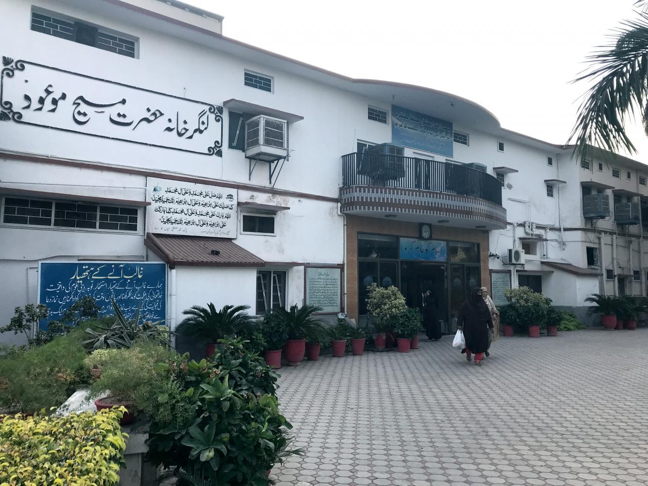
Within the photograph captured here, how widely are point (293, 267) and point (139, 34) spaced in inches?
262

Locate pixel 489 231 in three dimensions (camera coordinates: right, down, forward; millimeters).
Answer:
(6514, -467, 19734)

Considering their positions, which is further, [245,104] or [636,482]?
[245,104]

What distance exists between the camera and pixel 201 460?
133 inches

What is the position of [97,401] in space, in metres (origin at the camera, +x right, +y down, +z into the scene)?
(-1.78, 1.25, 3.95)

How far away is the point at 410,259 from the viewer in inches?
653

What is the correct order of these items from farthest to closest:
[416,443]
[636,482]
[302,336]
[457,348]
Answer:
[457,348]
[302,336]
[416,443]
[636,482]

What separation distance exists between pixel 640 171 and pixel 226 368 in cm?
2977

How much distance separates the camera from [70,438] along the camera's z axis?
2.78m

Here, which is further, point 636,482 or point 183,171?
point 183,171

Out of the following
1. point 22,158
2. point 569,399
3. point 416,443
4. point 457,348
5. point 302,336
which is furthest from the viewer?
point 457,348

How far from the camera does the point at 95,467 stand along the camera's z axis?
2.54 meters

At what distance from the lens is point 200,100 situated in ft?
39.6

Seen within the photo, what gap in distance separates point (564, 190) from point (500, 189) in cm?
686

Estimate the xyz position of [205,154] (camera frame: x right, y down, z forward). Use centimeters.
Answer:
(-283, -213, 1202)

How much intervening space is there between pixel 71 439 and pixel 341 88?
45.2 ft

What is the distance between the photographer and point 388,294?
1385 cm

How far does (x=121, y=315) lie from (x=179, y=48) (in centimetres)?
736

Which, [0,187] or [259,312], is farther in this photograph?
[259,312]

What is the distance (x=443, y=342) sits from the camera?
1566 centimetres

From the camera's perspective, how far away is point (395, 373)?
1038 cm

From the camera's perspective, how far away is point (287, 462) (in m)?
5.02

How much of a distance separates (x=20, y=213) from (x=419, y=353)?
32.1 feet
